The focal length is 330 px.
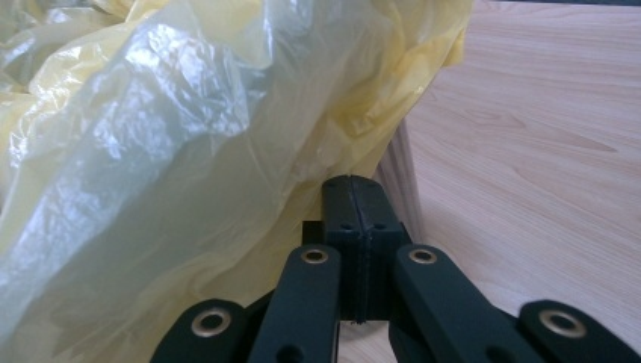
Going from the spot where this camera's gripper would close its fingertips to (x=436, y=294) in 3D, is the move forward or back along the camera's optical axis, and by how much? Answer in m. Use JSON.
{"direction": "back", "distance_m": 0.053}

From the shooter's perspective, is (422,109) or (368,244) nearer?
(368,244)

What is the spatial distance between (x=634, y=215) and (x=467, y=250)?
11.9cm

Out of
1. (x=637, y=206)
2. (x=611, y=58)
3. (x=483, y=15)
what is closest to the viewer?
(x=637, y=206)

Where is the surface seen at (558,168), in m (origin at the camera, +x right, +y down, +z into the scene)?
(0.207, -0.011, 0.283)

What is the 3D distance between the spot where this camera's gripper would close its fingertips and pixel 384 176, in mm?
103

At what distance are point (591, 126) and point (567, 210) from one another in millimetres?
92

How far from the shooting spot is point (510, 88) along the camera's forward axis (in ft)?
1.155

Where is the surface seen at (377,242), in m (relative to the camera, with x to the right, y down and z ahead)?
(0.014, 0.015, 0.081)

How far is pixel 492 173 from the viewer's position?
305 mm

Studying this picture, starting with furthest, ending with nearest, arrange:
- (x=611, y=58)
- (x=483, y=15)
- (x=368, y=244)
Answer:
1. (x=483, y=15)
2. (x=611, y=58)
3. (x=368, y=244)

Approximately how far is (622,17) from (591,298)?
30.9 centimetres

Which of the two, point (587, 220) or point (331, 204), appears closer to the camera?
point (331, 204)

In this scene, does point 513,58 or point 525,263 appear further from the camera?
point 513,58

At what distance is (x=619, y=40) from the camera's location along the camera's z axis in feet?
1.089

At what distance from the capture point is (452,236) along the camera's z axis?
28.7 centimetres

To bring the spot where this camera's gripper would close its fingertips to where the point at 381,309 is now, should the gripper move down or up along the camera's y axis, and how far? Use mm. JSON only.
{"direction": "down", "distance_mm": 26}

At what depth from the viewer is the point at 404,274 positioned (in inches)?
2.66

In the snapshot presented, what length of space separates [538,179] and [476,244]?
8.1 centimetres

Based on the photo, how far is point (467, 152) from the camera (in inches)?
12.94

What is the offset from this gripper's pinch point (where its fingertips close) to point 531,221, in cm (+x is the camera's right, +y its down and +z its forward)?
(16.5, 2.7, 15.6)

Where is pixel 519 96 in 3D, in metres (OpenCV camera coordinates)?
(0.209, -0.089, 0.342)

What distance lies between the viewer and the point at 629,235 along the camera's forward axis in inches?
9.37

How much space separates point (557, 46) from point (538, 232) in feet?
0.753

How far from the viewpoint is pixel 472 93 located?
36.8 centimetres

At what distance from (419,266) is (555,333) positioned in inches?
0.96

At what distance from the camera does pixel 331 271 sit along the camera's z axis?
6.8 centimetres
